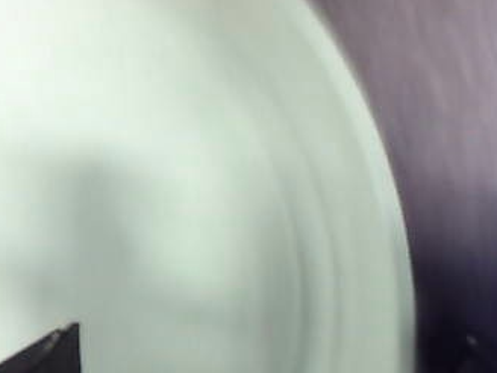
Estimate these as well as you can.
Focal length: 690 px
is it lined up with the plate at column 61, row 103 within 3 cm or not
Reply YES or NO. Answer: NO.
